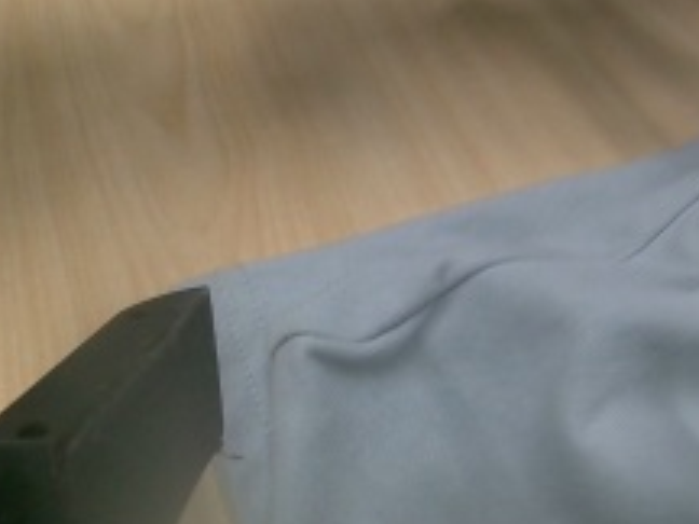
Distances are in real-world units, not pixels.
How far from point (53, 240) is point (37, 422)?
0.140 meters

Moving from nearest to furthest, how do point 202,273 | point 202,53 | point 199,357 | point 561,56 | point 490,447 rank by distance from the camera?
point 199,357
point 490,447
point 202,273
point 561,56
point 202,53

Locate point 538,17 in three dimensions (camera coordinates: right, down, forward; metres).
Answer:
(0.060, -0.077, 0.218)

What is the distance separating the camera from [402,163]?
0.191m

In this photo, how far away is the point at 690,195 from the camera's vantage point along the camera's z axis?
0.161 metres

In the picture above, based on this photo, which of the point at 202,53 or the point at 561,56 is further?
the point at 202,53

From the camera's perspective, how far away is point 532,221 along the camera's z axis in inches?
6.56

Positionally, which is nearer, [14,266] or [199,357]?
[199,357]

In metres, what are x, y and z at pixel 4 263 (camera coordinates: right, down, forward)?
(-0.090, 0.001, 0.198)

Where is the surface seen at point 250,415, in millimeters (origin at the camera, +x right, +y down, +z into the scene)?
(-20, 33, 151)

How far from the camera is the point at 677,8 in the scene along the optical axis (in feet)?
0.686

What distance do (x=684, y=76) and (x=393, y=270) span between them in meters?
0.105

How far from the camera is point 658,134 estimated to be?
0.180 meters

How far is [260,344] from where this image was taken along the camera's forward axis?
161mm

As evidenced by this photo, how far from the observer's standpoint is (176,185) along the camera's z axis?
0.665 ft

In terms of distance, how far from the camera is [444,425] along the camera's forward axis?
0.138 metres

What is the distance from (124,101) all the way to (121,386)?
0.567 ft

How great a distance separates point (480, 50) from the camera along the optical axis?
0.703ft

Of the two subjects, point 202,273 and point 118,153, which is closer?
point 202,273

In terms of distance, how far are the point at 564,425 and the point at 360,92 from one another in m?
0.121

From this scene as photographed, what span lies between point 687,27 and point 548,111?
5.5 cm

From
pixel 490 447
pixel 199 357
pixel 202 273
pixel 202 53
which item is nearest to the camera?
pixel 199 357

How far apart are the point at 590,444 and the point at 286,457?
60 millimetres
